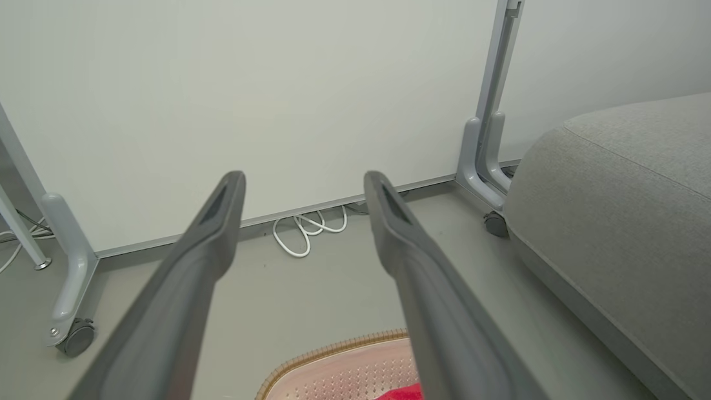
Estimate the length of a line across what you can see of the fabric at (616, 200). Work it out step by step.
Physical span ≈ 38.8 cm
Edge pixels: (616, 108), (616, 353)
Span in the image = 353 − 108 = 245 px
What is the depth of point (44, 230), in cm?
85.4
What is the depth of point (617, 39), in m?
0.789
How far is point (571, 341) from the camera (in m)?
0.533
